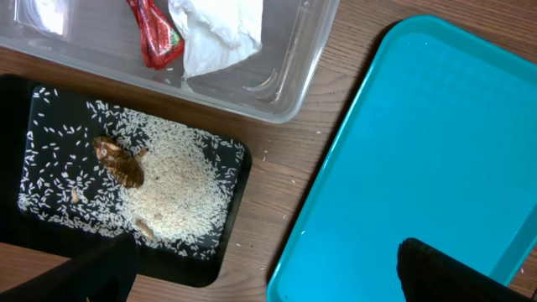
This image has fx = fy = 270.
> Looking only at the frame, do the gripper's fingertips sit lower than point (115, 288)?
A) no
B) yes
A
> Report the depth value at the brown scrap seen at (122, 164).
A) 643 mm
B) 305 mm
B
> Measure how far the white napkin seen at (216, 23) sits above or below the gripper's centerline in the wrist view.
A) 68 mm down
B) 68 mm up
B
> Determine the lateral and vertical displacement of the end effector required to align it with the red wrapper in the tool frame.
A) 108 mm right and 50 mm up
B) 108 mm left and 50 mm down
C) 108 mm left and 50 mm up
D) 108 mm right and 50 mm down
C
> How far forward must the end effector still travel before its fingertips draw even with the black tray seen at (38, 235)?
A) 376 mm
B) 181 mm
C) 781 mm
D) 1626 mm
B
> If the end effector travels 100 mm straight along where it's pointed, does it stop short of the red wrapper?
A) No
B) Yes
B
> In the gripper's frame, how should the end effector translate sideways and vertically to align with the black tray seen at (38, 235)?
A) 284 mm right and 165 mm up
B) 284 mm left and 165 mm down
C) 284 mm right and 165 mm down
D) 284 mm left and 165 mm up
B
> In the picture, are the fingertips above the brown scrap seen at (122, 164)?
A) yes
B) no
B
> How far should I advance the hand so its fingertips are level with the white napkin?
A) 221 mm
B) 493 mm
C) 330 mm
A
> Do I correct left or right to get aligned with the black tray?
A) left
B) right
A
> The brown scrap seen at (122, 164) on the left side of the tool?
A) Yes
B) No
A
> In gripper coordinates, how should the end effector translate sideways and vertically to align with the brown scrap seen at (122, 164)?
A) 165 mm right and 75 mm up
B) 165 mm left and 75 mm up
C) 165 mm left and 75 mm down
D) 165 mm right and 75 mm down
C
